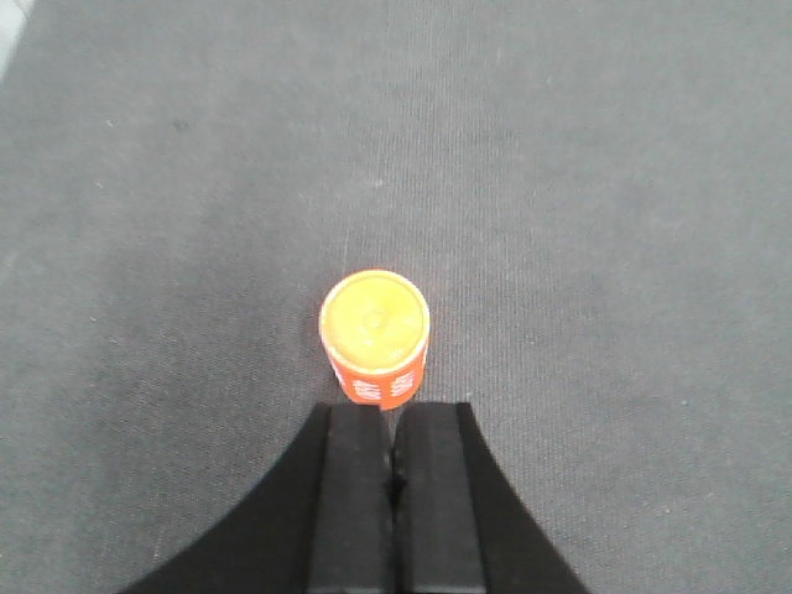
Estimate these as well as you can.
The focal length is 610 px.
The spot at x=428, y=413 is 20.7 centimetres above the work surface.
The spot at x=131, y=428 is 0.0 centimetres above the work surface.
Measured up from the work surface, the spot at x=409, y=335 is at 7.4 centimetres.
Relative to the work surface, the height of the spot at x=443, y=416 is 20.8 centimetres.
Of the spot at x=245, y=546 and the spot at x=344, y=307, the spot at x=245, y=546 is higher.
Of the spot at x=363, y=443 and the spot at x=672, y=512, the spot at x=363, y=443 is higher.
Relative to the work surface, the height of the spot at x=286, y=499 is 22.7 centimetres.
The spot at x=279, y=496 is 22.7 centimetres above the work surface.
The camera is 31.6 centimetres above the work surface.
